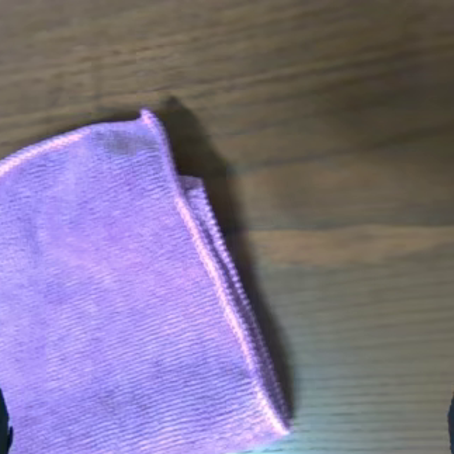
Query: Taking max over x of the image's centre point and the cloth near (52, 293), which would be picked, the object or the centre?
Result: The centre
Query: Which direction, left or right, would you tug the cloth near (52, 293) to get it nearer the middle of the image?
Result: Right
